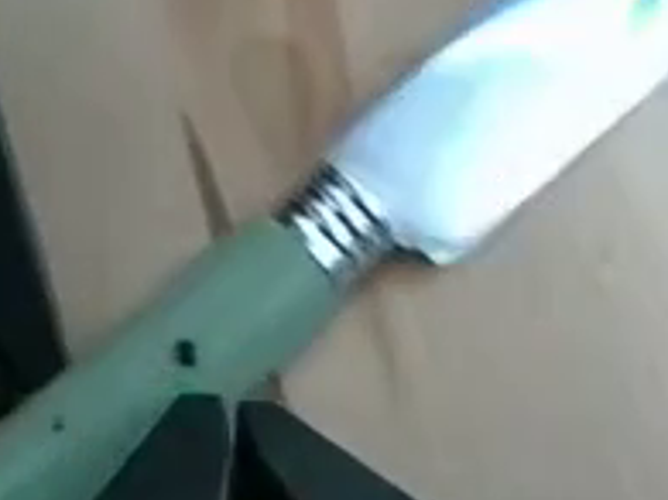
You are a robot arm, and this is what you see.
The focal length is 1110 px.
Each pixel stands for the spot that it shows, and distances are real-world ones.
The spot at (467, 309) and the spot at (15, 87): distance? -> I'd say 5.8 cm.
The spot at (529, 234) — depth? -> Roughly 12.0 cm from the viewpoint.
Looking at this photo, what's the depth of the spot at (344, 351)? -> Roughly 11.4 cm from the viewpoint.
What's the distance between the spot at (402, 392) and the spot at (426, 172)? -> Around 2.3 cm.
